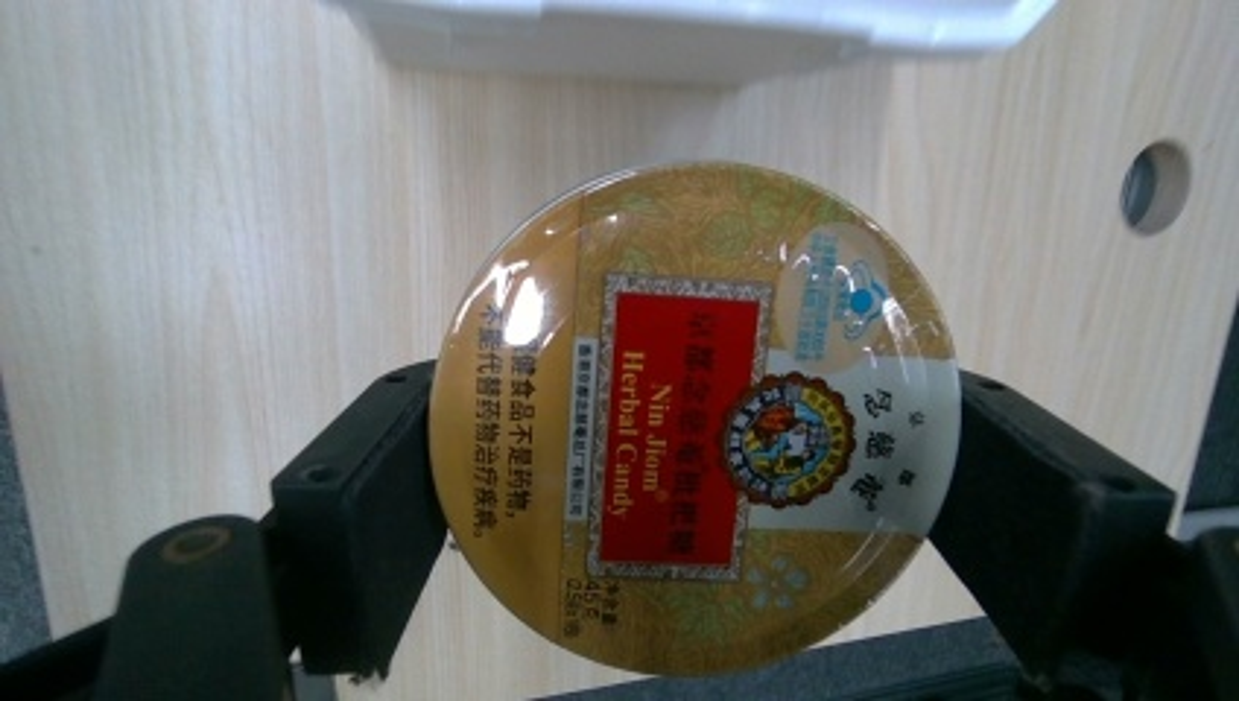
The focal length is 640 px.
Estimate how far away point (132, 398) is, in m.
0.231
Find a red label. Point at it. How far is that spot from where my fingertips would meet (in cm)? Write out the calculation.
Where the fingertips would meet: pixel (668, 387), depth ≈ 11.2 cm
Red label: pixel (685, 337), depth ≈ 7.5 cm
Forward = object depth − fingertip depth = 7.5 − 11.2 = -3.7 cm
Right of the fingertips ≈ -0.1 cm
Down from the fingertips ≈ -0.8 cm
Straight-line distance = √(forward² + right² + down²) = √((-3.7)² + (-0.1)² + (-0.8)²) = 3.8 cm
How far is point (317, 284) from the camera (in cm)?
24.0
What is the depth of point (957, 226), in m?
0.314
